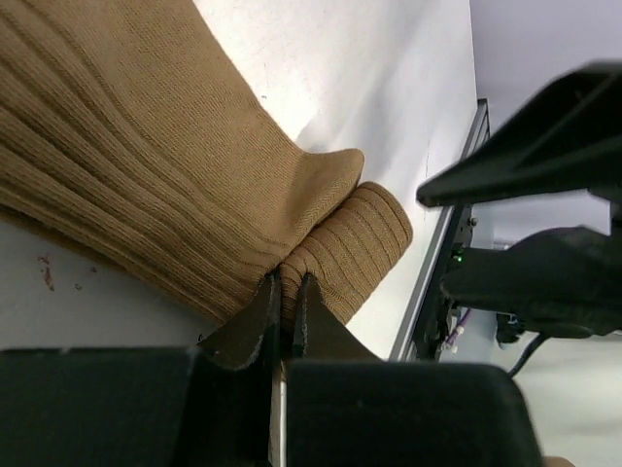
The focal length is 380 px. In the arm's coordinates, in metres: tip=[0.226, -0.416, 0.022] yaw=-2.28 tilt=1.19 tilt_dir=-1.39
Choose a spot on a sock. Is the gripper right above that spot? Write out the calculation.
Sock: at (136, 146)
Going straight down, the gripper lands at: (274, 278)
Error right in the image: about -0.063 m
Error up in the image: about 0.044 m
Image right, in the arm's axes = (cos(yaw), sin(yaw)) = (cos(-2.28), sin(-2.28)) = (-0.651, -0.759)
Image up, in the arm's axes = (-sin(yaw), cos(yaw)) = (0.759, -0.651)
Move = error right * image right + error up * image up = -0.063 * (-0.651, -0.759) + 0.044 * (0.759, -0.651) = (0.074, 0.019) m
Goal = tip + move = (0.226, -0.416) + (0.074, 0.019) = (0.300, -0.397) m
Distance to move = sqrt(0.074^2 + 0.019^2) = 0.076 m
Lined up (within 0.02 m)? 0.076 >= 0.02, so no
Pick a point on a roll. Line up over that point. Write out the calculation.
Roll: at (355, 248)
Going straight down, the gripper lands at: (274, 278)
Error right in the image: about 0.020 m
Error up in the image: about 0.012 m
Image right, in the arm's axes = (cos(yaw), sin(yaw)) = (cos(-2.28), sin(-2.28)) = (-0.651, -0.759)
Image up, in the arm's axes = (-sin(yaw), cos(yaw)) = (0.759, -0.651)
Move = error right * image right + error up * image up = 0.020 * (-0.651, -0.759) + 0.012 * (0.759, -0.651) = (-0.004, -0.023) m
Goal = tip + move = (0.226, -0.416) + (-0.004, -0.023) = (0.222, -0.439) m
Distance to move = sqrt((-0.004)^2 + (-0.023)^2) = 0.023 m
Lined up already (within 0.02 m)? 0.023 >= 0.02, so no
